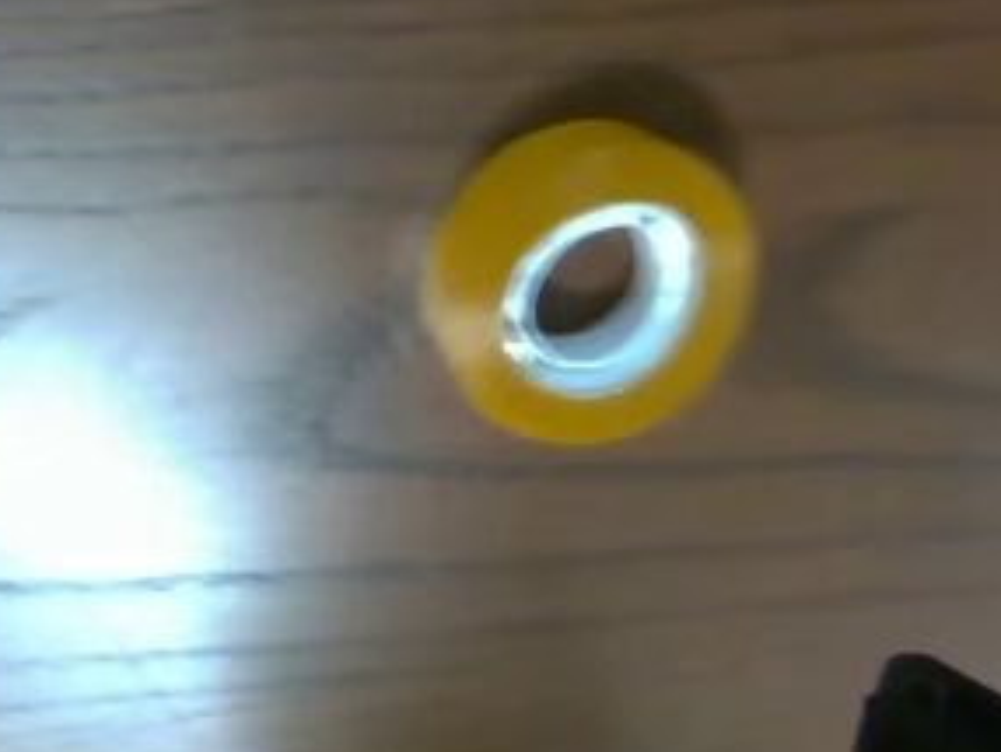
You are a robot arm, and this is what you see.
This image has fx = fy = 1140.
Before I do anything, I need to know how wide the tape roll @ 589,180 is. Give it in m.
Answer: 0.055 m.
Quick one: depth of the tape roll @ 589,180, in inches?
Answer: 7.5 in.
